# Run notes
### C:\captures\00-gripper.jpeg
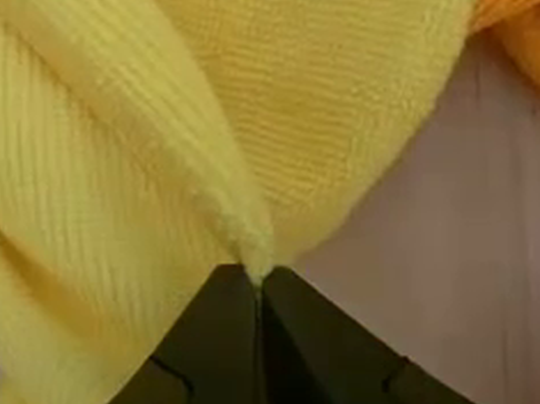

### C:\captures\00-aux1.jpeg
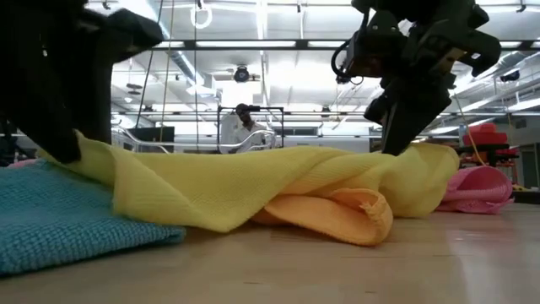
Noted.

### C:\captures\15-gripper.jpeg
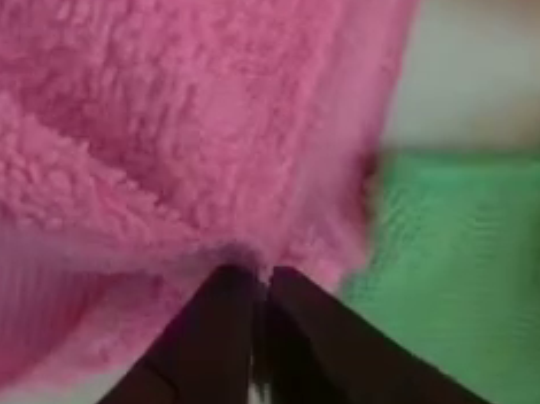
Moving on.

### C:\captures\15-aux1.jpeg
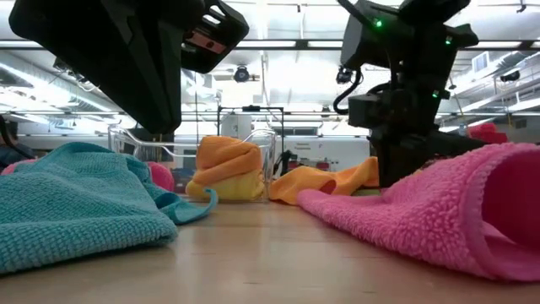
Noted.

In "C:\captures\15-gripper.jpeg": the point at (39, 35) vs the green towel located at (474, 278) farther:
the green towel located at (474, 278)
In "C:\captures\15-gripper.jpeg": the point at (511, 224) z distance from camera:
14.5 cm
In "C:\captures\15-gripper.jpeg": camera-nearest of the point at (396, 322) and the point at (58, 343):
the point at (58, 343)
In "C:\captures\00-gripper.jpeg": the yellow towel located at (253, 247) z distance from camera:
11.4 cm
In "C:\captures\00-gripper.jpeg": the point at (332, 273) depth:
16.8 cm
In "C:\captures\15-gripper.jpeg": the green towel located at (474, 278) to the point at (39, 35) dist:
8.9 cm
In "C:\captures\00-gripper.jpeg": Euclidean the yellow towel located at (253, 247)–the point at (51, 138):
3.7 cm
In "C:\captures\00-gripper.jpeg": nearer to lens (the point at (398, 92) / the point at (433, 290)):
the point at (398, 92)
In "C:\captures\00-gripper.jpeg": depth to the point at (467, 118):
16.9 cm
